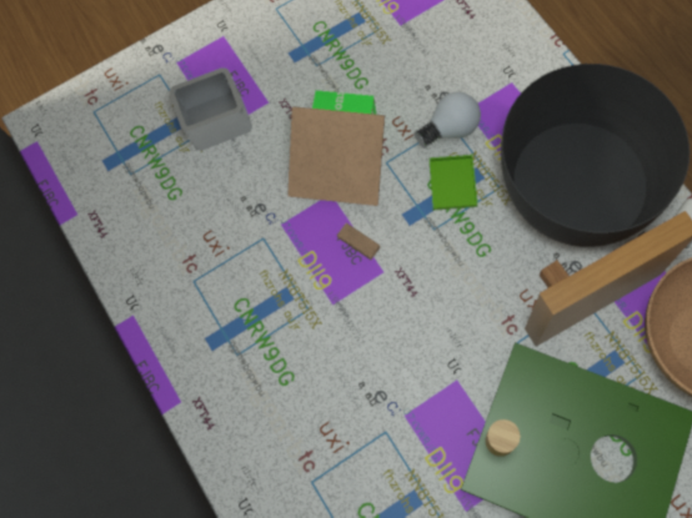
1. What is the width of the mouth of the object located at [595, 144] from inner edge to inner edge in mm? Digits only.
208
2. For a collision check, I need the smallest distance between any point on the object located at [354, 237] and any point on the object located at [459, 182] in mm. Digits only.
81
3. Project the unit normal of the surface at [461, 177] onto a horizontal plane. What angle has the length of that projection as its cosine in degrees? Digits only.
90
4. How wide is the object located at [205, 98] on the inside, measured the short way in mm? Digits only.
56
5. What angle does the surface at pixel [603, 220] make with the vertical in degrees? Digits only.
90
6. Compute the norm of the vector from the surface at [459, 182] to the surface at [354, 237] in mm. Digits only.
151
